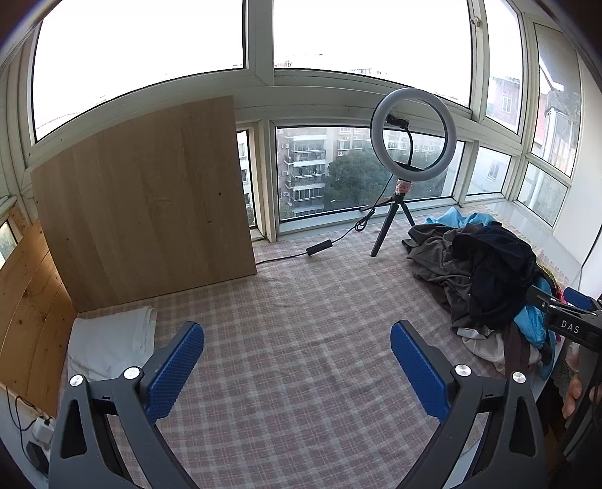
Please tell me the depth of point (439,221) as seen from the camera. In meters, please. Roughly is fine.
0.61 meters, roughly.
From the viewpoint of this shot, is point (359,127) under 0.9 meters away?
Yes
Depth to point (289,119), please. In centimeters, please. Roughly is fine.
About 43 centimeters from the camera.
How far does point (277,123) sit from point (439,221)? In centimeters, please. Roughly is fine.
Roughly 53 centimeters in a straight line.
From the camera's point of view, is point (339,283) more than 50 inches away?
No
